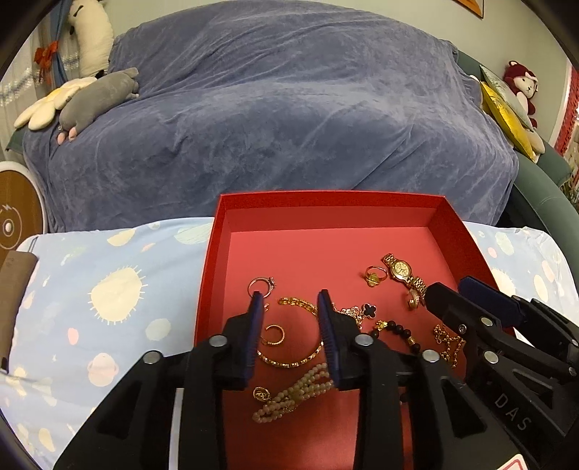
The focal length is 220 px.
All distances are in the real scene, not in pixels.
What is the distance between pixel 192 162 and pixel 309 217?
50.4 centimetres

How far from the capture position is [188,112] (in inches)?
20.39

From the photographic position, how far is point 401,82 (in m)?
0.717

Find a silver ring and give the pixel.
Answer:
(261, 284)

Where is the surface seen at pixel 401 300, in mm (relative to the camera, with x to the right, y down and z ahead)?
(100, 52, 181)

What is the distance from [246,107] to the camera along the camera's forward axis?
1.706 feet

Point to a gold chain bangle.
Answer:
[297,355]

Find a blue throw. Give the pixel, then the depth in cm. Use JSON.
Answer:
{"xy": [271, 108], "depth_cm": 52.4}

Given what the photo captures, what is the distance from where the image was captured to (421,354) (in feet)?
0.213

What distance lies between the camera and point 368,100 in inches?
23.39

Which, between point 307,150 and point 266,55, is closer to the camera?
point 307,150

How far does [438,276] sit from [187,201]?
679 mm

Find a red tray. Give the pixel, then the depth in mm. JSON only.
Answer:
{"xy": [325, 201], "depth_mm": 204}

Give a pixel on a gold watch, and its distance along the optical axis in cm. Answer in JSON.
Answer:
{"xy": [402, 271], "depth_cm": 19.3}

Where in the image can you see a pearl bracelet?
[293,396]

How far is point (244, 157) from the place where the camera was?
0.573 m

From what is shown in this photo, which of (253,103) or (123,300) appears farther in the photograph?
(253,103)

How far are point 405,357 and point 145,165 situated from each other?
2.431ft

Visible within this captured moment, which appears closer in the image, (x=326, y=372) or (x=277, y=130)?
(x=326, y=372)

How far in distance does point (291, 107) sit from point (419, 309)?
56.6 centimetres

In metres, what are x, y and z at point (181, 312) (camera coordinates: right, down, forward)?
(-0.091, 0.058, 0.166)

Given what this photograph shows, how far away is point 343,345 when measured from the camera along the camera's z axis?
77 millimetres

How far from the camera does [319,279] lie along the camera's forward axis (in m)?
0.194
